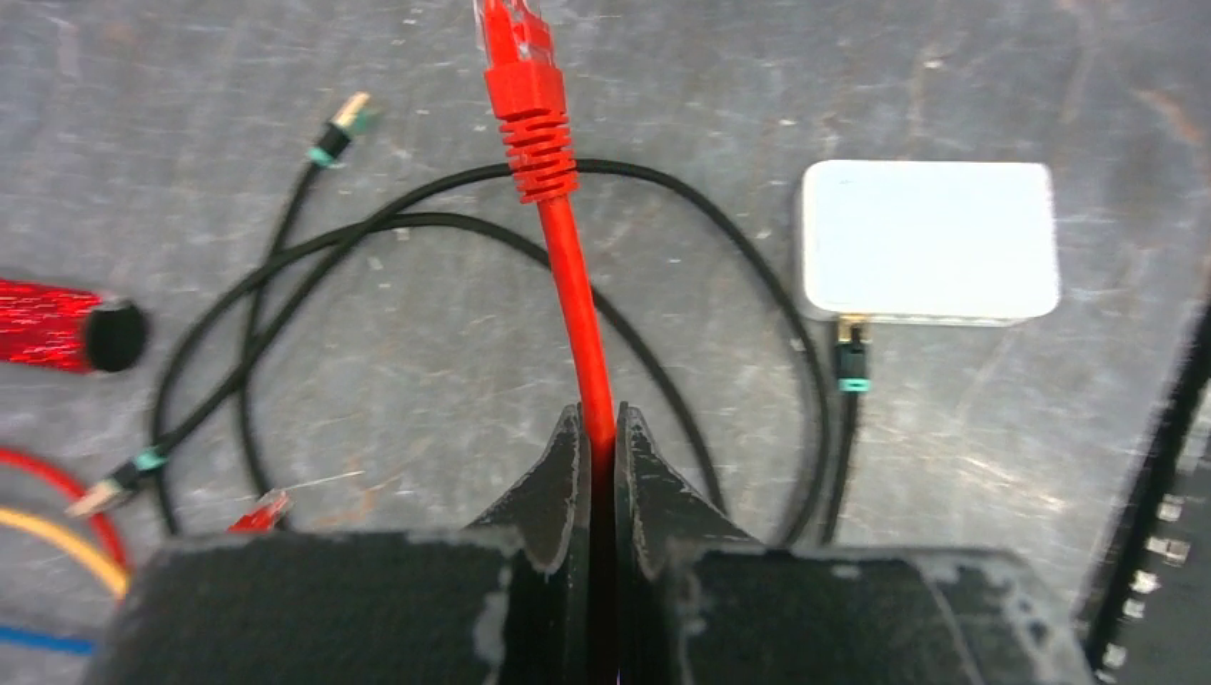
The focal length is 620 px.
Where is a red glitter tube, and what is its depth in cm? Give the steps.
Position in the image: (73, 331)
Edges: (64, 369), (76, 290)
Size in the image = sqrt((76 - 64)^2 + (369 - 290)^2) = 80 px
Physical size: about 3.7 cm
Depth = focal length * physical size / size in the image = 620 * 3.7 / 80 = 28.7 cm
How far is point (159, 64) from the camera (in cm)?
34.1
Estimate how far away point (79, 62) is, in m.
0.345
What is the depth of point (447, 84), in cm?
32.4
